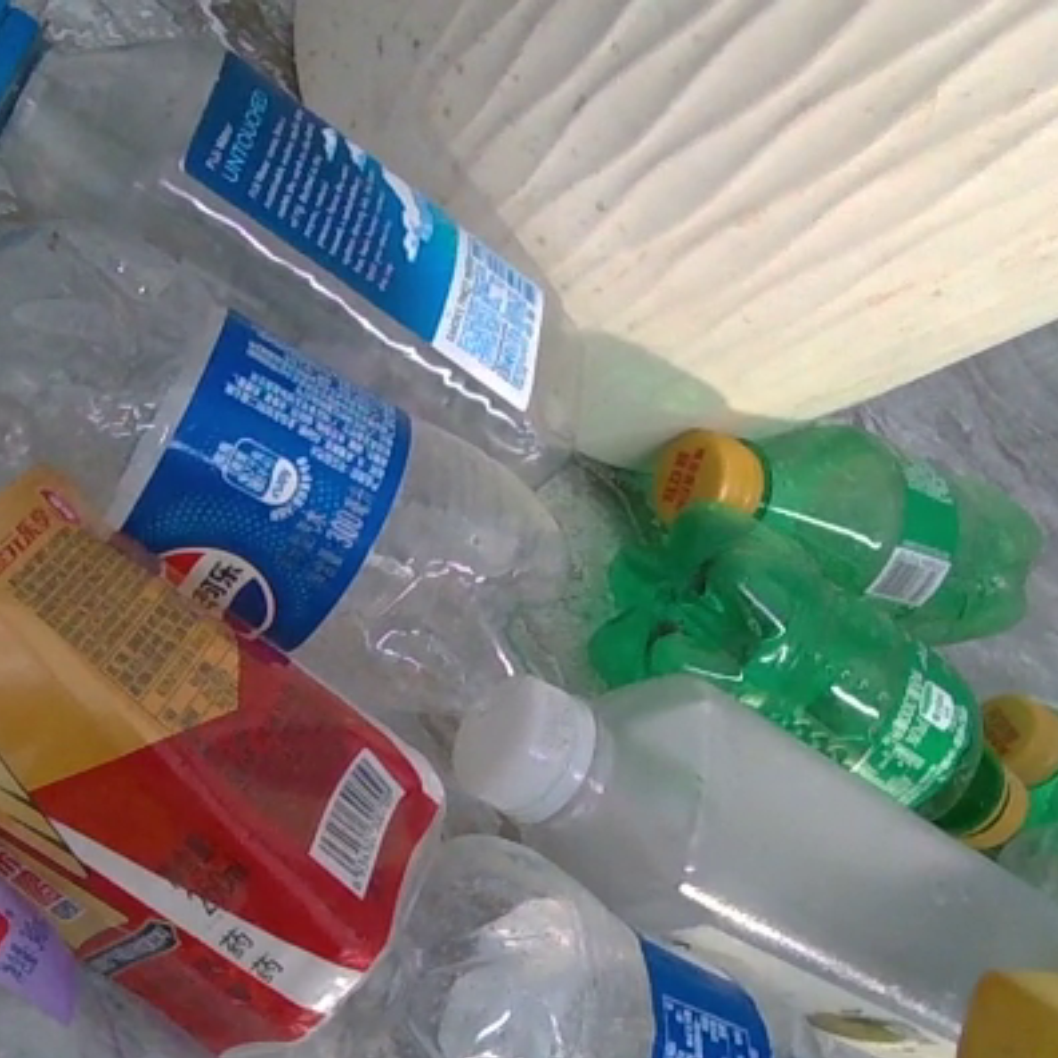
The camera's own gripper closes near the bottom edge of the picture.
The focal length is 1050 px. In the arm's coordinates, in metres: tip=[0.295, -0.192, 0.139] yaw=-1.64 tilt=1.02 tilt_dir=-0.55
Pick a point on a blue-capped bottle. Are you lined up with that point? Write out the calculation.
Blue-capped bottle: pixel (166, 140)
Going straight down, the gripper lands at: (118, 1056)
Offset right in the image ≈ -0.013 m, ignoring height (the point only appears right of the landing spot because of the viewpoint)
Offset up in the image ≈ 0.160 m
Image right, in the arm's axes = (cos(yaw), sin(yaw)) = (cos(-1.64), sin(-1.64)) = (-0.069, -0.998)
Image up, in the arm's axes = (-sin(yaw), cos(yaw)) = (0.998, -0.069)
Move = offset right × image right + offset up × image up = -0.013 × (-0.069, -0.998) + 0.160 × (0.998, -0.069) = (0.161, 0.002) m
New position = tip + move = (0.295, -0.192) + (0.161, 0.002) = (0.456, -0.190) m
Distance to move = √(0.161² + 0.002²) = 0.161 m
Lined up (within 0.02 m)? 0.161 ≥ 0.02, so no
